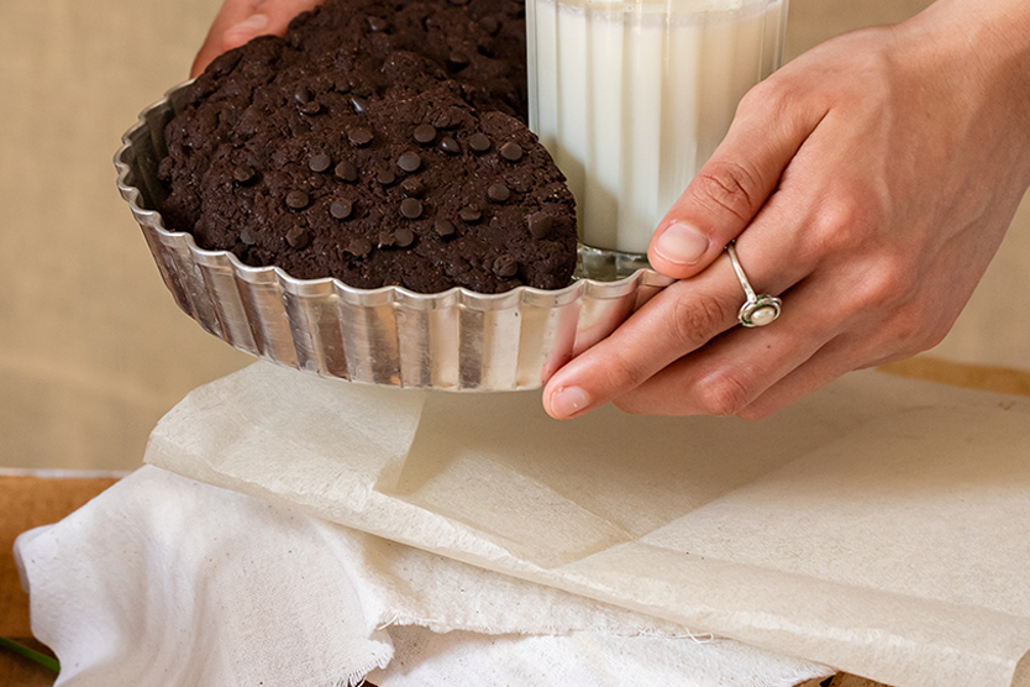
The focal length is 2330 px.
[request] camera to the glass of milk at (646,37) distance pls
[reply] 62.3 centimeters
[request] Tell me the distance between the camera and the chocolate cookie at (368,161).
[reply] 61.3 centimeters
[request] Judging from the image, how far is the chocolate cookie at (368,161) from the glass of milk at (646,37)?
[reply] 8.2 centimeters
[request] Looking at this photo, what's the depth of the ring with oval stone at (755,300)?
[reply] 59.7 centimeters
